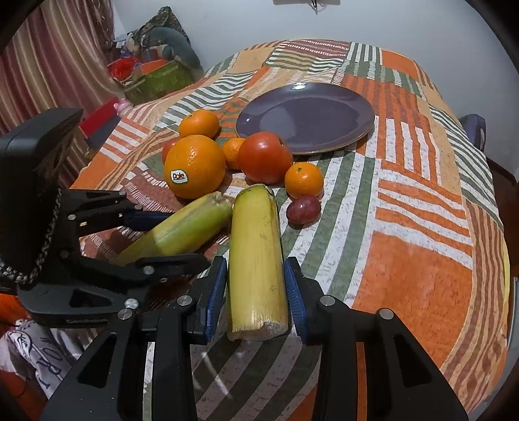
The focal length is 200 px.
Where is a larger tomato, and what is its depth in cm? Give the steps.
Position in the image: (263, 158)
Edges: (252, 180), (276, 135)
Span in pixels = √((276 - 252)² + (180 - 135)²) = 51 px
Physical span ≈ 4.6 cm
Distance from the camera = focal length · physical span / span in pixels = 200 · 4.6 / 51 = 18.0 cm
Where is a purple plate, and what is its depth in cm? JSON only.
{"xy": [314, 117], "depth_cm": 23.8}
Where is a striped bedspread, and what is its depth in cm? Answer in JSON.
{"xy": [408, 234], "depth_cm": 12.2}
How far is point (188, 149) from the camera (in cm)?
17.4
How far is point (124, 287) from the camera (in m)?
0.096
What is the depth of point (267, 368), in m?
0.091
